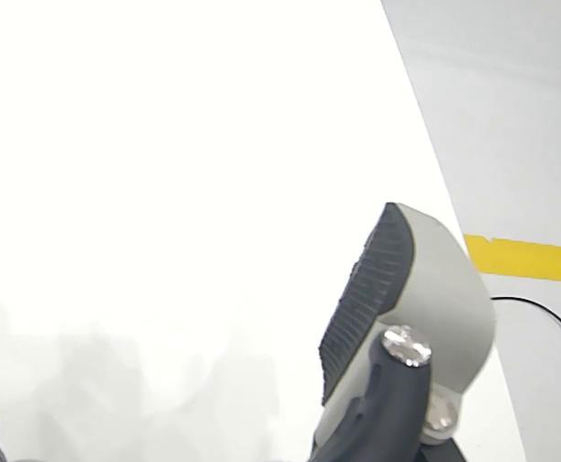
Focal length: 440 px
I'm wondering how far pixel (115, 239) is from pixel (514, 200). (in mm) ~1338 mm
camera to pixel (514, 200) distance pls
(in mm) ~1341 mm
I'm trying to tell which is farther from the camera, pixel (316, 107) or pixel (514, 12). pixel (514, 12)
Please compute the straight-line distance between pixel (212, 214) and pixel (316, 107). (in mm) ~112 mm
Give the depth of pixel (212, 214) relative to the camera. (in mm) ~228 mm
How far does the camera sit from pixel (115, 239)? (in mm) ~204 mm
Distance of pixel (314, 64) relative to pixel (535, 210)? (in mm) ~1226 mm
